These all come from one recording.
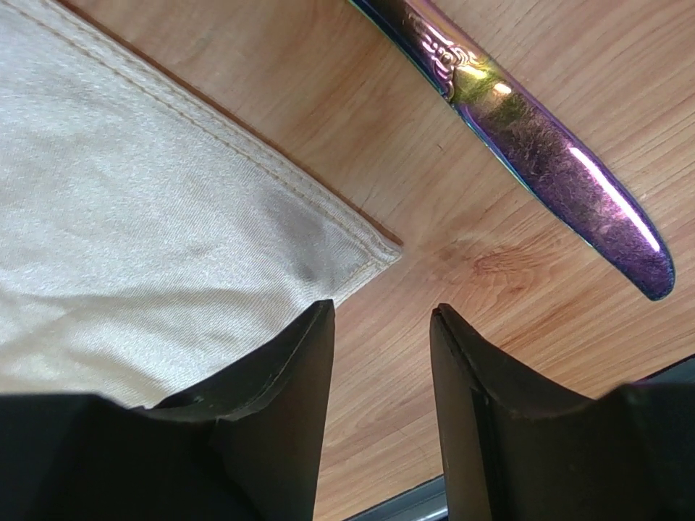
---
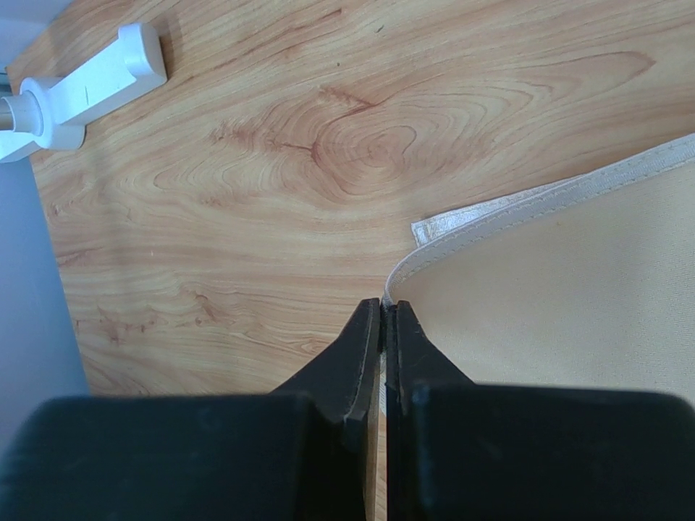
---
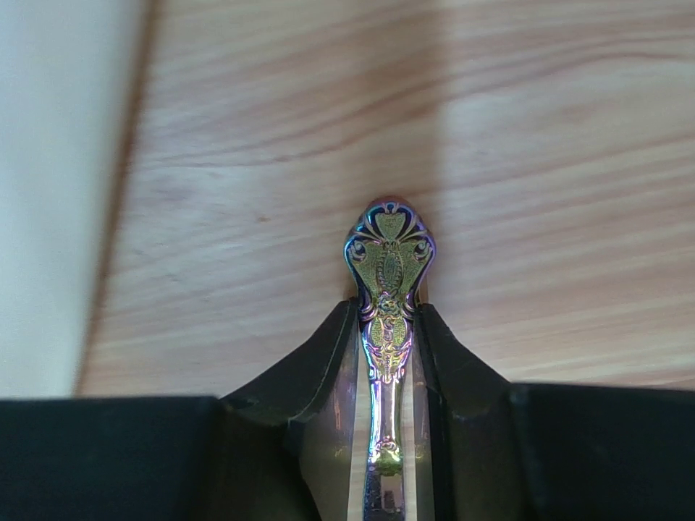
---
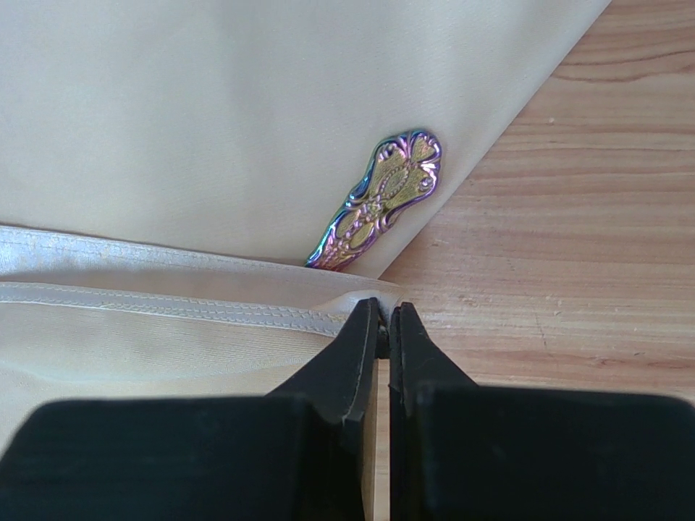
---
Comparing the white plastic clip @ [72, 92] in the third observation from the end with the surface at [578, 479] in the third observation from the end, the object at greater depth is the white plastic clip @ [72, 92] in the third observation from the end.
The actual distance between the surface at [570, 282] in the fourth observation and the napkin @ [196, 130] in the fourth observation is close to 0.16 metres.
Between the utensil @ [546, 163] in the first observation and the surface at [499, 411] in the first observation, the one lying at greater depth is the utensil @ [546, 163] in the first observation.
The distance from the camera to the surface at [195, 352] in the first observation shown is 0.18 metres.
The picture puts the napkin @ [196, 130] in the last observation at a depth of 0.18 metres.
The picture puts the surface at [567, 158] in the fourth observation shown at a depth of 0.17 metres.
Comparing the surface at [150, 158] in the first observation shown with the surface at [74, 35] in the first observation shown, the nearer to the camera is the surface at [74, 35] in the first observation shown.
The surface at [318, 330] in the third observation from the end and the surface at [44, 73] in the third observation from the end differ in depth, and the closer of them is the surface at [318, 330] in the third observation from the end.
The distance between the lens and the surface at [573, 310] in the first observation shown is 0.17 metres.
